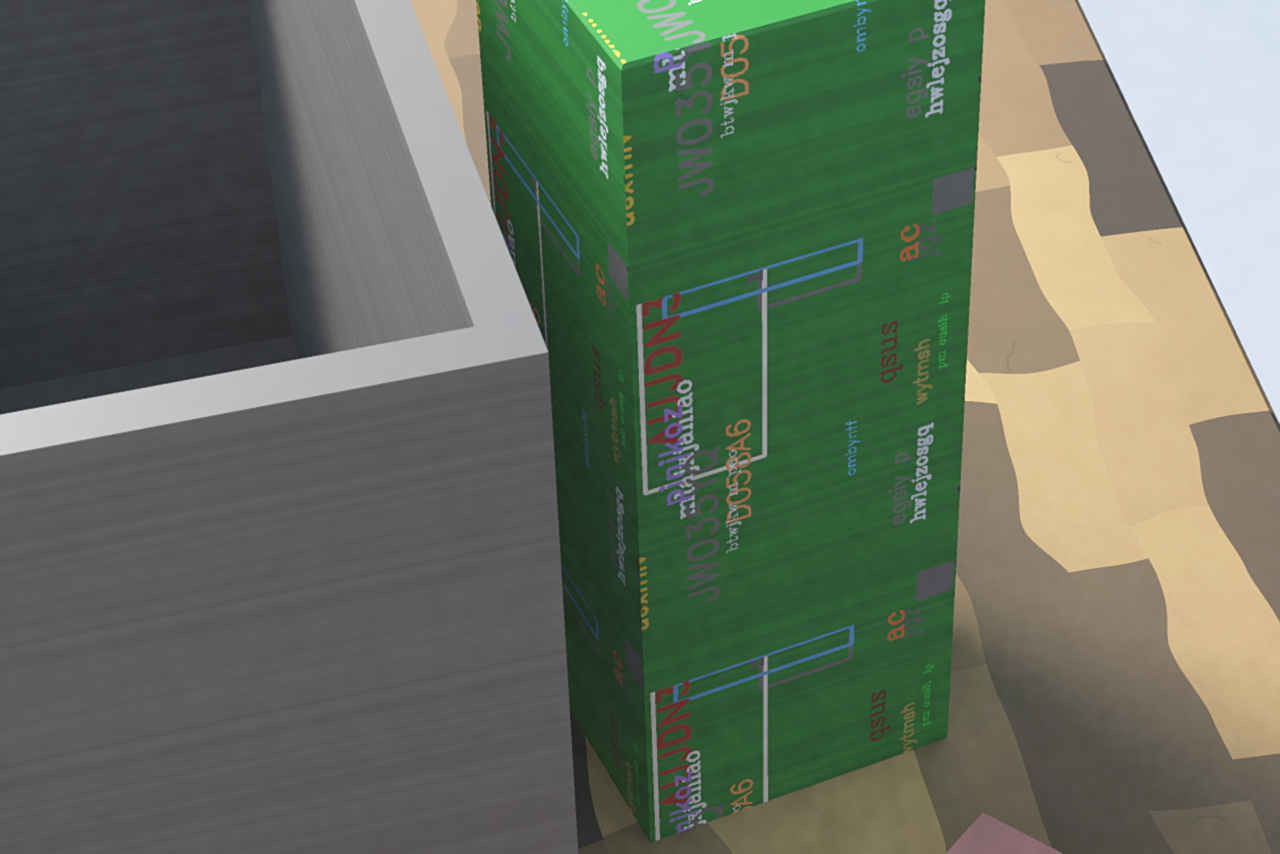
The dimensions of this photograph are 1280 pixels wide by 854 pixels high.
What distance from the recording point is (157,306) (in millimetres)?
804

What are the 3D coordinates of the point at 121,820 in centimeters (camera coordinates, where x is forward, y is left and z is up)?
(50.5, 8.4, -6.4)

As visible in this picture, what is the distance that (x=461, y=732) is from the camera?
1.681 feet

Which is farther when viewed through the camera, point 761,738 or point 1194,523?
point 1194,523

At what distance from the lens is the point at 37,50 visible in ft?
2.45

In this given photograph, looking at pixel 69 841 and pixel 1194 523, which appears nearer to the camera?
pixel 69 841

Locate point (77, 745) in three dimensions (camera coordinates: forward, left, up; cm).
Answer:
(49.2, 8.9, -5.0)

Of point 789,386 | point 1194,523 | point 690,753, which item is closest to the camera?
point 789,386

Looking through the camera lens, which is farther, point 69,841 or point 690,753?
point 690,753

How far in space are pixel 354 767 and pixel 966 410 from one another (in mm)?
318

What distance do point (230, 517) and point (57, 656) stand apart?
0.118ft

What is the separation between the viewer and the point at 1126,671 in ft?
2.37

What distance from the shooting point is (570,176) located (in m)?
0.60

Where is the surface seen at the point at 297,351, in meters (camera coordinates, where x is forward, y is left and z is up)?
(0.811, 0.089, 0.020)

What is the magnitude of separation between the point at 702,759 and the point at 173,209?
8.41 inches

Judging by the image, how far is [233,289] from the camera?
0.81 meters

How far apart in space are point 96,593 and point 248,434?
0.04m

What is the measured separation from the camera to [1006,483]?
2.535ft

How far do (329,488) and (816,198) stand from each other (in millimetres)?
153

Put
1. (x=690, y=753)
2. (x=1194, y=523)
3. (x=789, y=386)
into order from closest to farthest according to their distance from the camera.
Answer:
(x=789, y=386) < (x=690, y=753) < (x=1194, y=523)

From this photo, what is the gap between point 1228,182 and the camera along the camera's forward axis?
7.099 feet

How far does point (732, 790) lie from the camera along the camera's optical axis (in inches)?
26.98

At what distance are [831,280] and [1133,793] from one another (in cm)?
15.8
